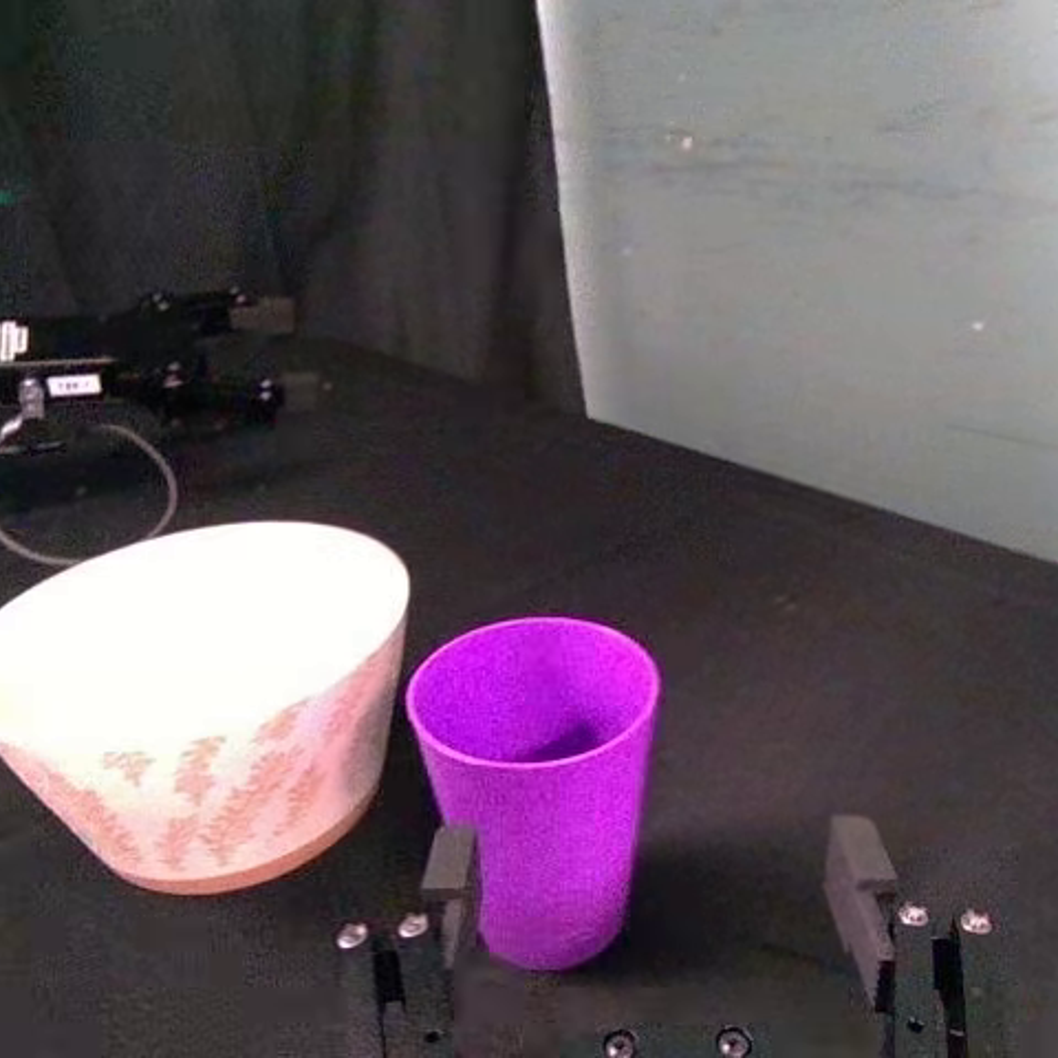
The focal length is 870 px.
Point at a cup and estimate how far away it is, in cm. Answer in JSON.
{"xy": [534, 706], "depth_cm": 25.4}
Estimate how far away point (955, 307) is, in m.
0.717
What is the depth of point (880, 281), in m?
0.756
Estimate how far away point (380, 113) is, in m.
0.886
